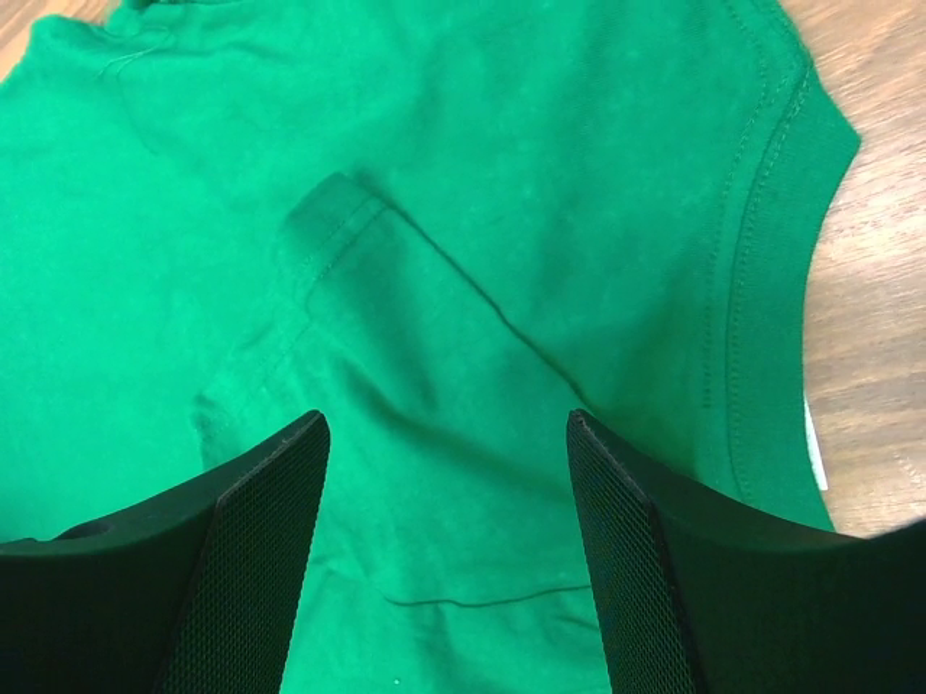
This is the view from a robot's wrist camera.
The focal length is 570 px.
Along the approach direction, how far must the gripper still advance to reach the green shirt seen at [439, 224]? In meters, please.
Around 0.085 m.
